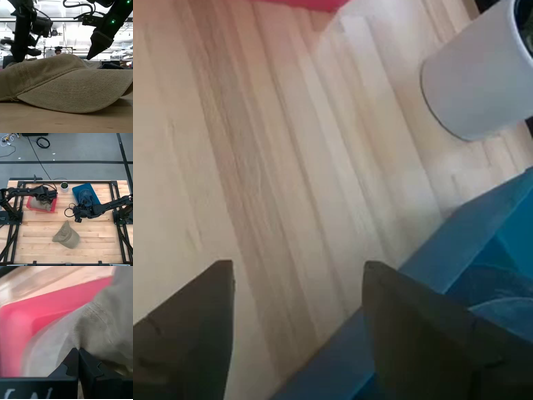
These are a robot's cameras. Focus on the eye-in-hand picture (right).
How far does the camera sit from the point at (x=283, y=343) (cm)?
The point at (x=283, y=343) lies at roughly 22.0 centimetres from the camera.
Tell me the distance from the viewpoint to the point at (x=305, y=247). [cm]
Measured from the camera, the point at (x=305, y=247) is 24.2 centimetres away.
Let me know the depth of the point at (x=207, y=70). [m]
In this image, the depth of the point at (x=207, y=70) is roughly 0.239 metres.
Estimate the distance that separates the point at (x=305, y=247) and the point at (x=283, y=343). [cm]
The 3D distance between the point at (x=305, y=247) and the point at (x=283, y=343) comes to 5.2 centimetres.
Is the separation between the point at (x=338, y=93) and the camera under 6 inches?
no
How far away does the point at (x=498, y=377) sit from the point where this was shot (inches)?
The point at (x=498, y=377) sits 2.5 inches from the camera.
